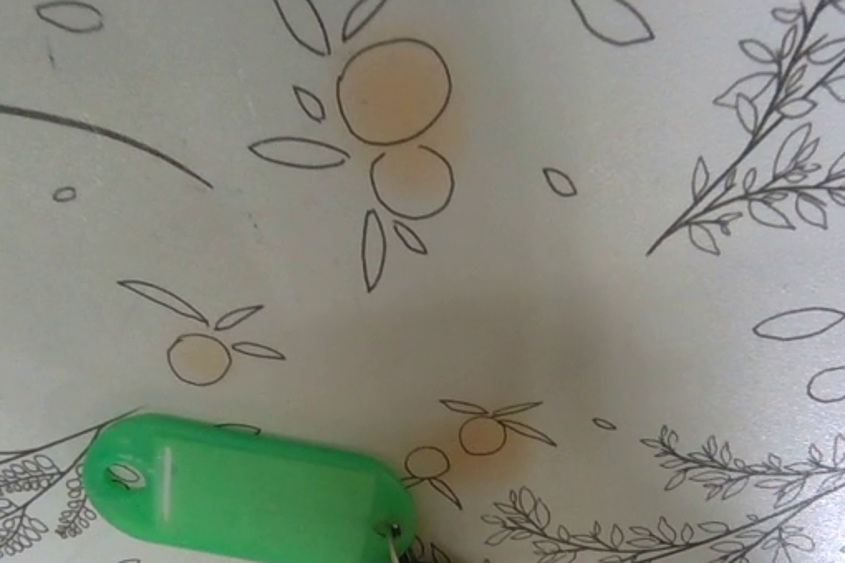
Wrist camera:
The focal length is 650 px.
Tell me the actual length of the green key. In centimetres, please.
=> Estimated 4.9 centimetres.
